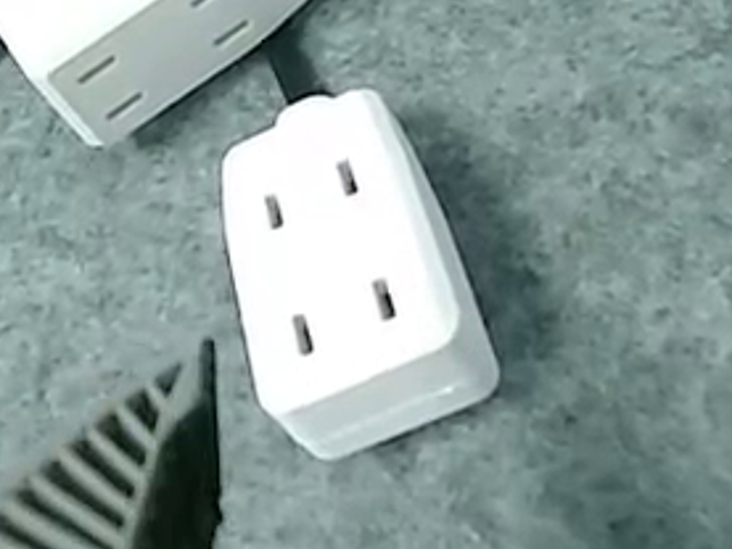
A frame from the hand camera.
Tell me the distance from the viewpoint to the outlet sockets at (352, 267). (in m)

0.155

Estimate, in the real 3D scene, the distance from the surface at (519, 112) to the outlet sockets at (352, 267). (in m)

0.041

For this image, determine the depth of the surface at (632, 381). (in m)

0.161

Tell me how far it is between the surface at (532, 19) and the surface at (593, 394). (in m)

0.059

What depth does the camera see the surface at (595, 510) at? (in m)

0.158

